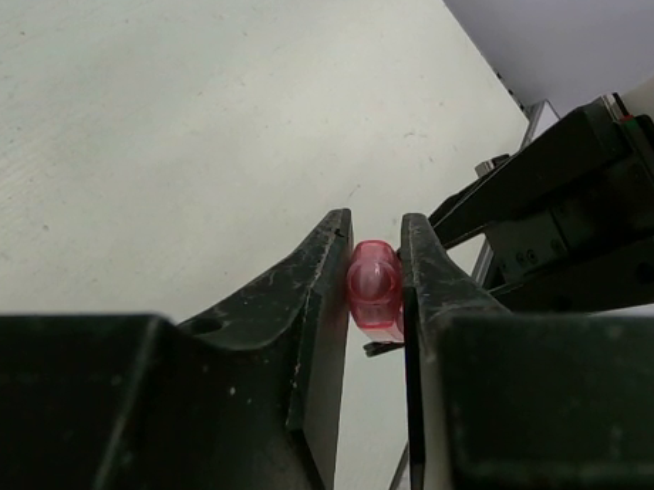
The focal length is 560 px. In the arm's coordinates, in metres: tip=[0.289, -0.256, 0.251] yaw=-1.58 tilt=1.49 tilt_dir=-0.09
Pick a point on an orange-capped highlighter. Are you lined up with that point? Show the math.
Orange-capped highlighter: pixel (374, 271)
Spot straight below the gripper: (77, 366)
Offset right in the image ≈ -0.012 m, ignoring height (the point only appears right of the landing spot because of the viewpoint)
Offset up in the image ≈ -0.020 m, ignoring height (the point only appears above the landing spot because of the viewpoint)
Image right, in the arm's axes = (cos(yaw), sin(yaw)) = (cos(-1.58), sin(-1.58)) = (-0.009, -1.000)
Image up, in the arm's axes = (-sin(yaw), cos(yaw)) = (1.000, -0.009)
Move = offset right * image right + offset up * image up = -0.012 * (-0.009, -1.000) + (-0.020) * (1.000, -0.009) = (-0.020, 0.012) m
New position = tip + move = (0.289, -0.256) + (-0.020, 0.012) = (0.269, -0.244) m
Length of the move = sqrt((-0.020)^2 + 0.012^2) = 0.023 m
Lined up (within 0.02 m)? 0.023 >= 0.02, so no
